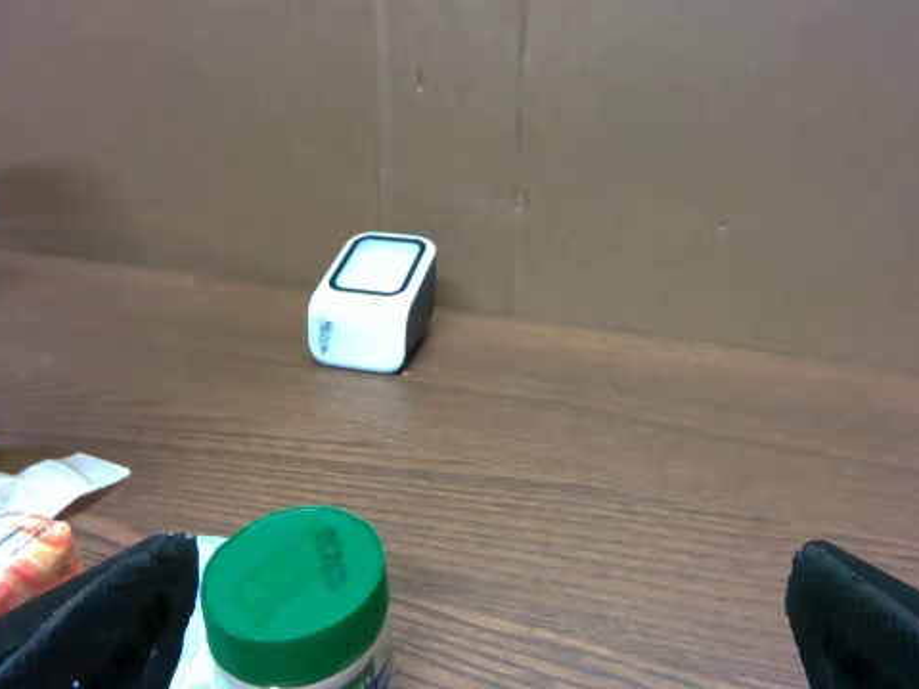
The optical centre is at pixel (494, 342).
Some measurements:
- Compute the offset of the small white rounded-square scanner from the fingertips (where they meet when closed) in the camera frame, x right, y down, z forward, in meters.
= (-0.101, -0.073, 0.430)
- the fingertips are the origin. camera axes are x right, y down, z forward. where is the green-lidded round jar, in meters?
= (-0.072, 0.051, 0.129)
